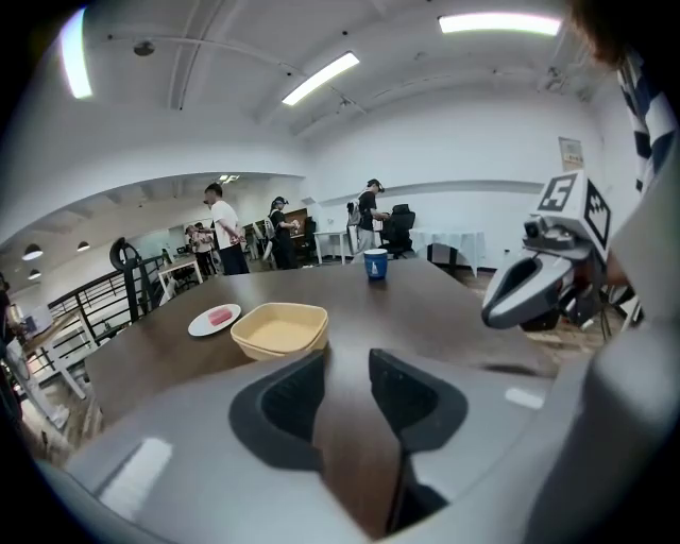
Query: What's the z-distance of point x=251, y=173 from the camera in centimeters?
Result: about 267 cm
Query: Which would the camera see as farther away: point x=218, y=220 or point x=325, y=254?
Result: point x=325, y=254
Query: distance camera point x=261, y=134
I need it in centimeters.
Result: about 251 cm
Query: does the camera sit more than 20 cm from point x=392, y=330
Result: yes
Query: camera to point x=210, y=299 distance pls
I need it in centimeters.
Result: about 53 cm
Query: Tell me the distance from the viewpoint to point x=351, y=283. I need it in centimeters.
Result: about 54 cm
